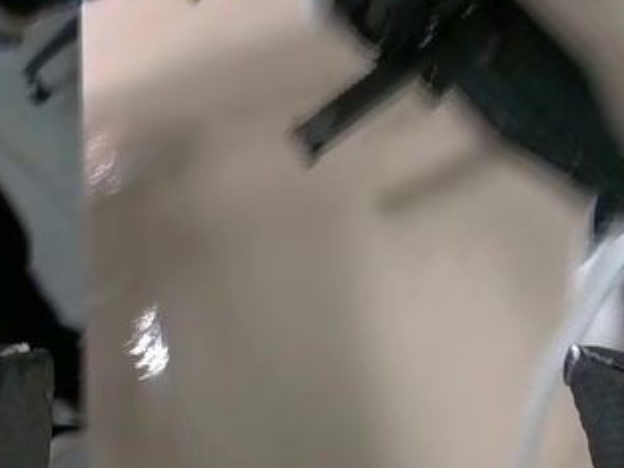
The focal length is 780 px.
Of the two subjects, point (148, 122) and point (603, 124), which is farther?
point (148, 122)

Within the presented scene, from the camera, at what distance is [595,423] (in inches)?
3.96

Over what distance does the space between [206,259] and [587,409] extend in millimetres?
193

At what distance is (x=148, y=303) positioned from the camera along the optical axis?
0.897ft

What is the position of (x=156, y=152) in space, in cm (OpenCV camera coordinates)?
(-7.0, -3.6, 34.1)

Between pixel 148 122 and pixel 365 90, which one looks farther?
pixel 148 122

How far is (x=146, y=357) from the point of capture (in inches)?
10.03

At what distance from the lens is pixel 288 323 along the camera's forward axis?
0.247 meters

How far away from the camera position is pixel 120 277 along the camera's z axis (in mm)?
289

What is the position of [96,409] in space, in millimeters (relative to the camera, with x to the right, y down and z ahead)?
(-71, 57, 244)

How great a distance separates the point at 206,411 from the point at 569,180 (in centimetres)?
12.1

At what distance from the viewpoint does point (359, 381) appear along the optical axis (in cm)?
22.3

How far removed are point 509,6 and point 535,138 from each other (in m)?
0.042

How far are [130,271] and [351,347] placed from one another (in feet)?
0.331

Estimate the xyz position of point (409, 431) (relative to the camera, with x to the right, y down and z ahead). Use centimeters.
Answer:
(2.5, 5.3, 20.6)

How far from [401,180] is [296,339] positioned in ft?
0.236

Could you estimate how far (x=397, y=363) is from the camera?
223mm

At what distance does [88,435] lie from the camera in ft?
0.778

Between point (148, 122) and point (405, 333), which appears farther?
point (148, 122)

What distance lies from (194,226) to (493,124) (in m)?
0.127

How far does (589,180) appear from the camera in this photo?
7.91 inches
